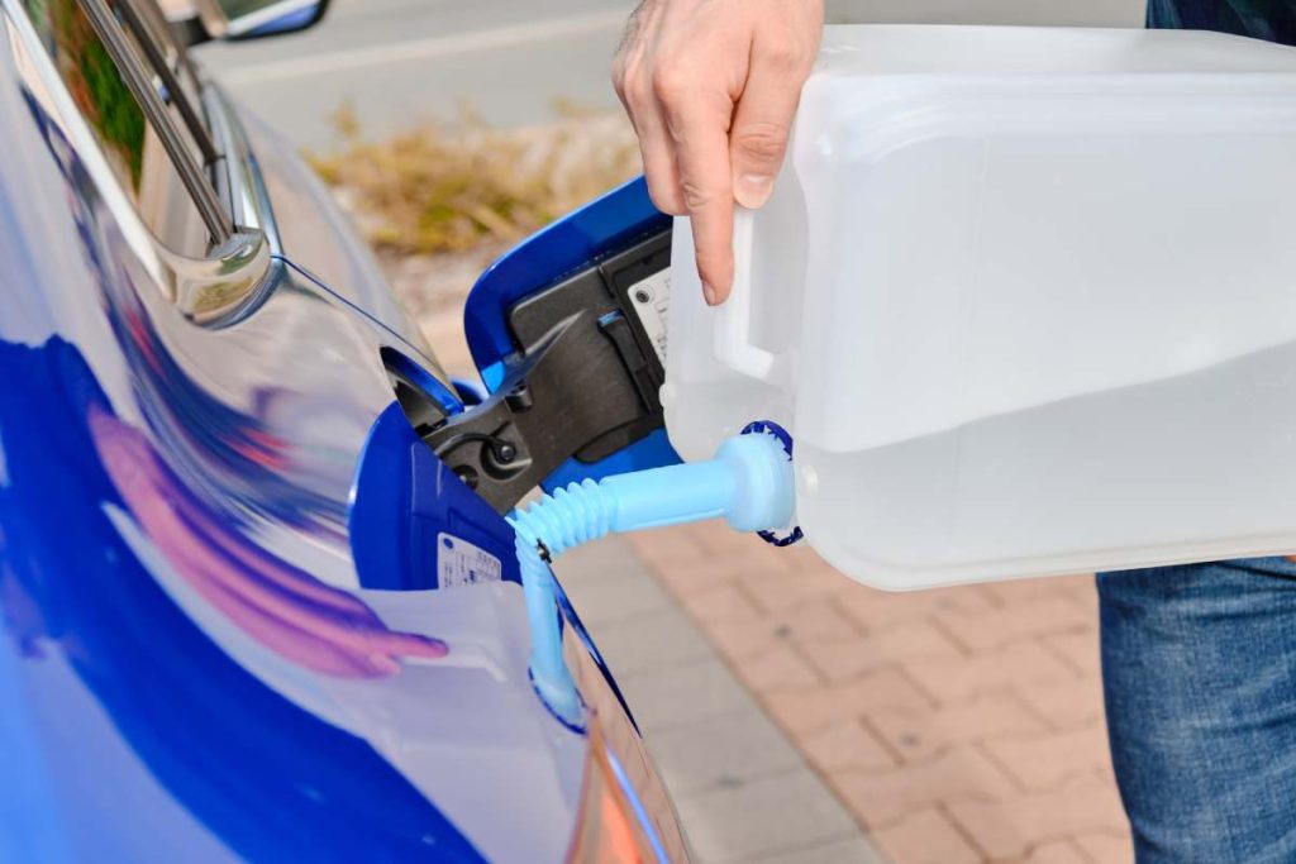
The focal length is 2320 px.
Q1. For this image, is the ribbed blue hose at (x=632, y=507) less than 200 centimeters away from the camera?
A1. yes

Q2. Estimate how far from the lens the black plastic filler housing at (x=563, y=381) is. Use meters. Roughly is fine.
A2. 1.31 meters

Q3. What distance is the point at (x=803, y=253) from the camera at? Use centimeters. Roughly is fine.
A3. 107 centimeters

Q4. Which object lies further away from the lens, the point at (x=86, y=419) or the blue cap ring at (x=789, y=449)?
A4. the blue cap ring at (x=789, y=449)

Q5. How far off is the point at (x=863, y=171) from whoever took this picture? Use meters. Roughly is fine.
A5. 1.03 meters

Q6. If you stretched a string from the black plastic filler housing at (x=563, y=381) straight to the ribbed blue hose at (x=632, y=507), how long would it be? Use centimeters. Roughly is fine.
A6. 29 centimeters

